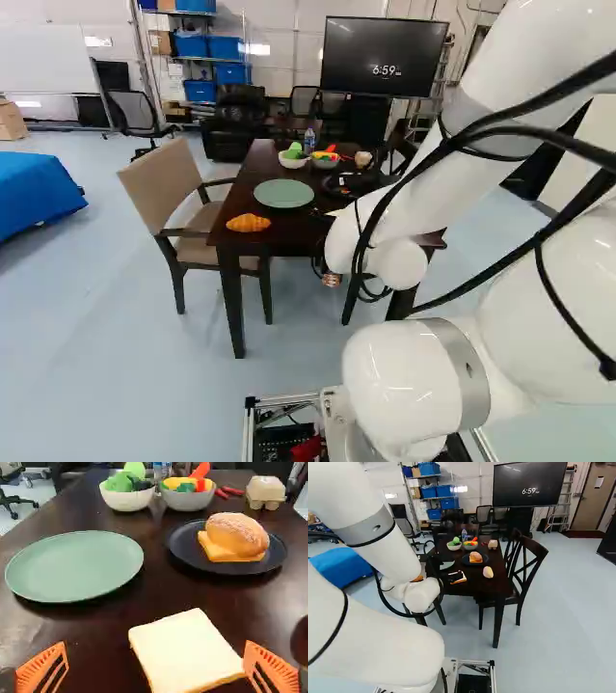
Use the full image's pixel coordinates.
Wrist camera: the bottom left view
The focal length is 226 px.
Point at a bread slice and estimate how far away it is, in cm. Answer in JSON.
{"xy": [186, 654], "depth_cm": 26.9}
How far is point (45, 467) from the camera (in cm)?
353.3
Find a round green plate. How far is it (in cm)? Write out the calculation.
Location: (74, 566)
Edges: (5, 578), (143, 555)
Size in pixels = √((143 - 5)² + (578 - 555)²) = 140 px
Physical size ≈ 25.3 cm
Distance from the camera = focal length × physical size / size in pixels = 226 × 25.3 / 140 = 40.8 cm
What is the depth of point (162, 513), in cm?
66.8
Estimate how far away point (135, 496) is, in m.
0.628
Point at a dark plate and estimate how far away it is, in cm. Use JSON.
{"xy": [276, 556], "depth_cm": 45.5}
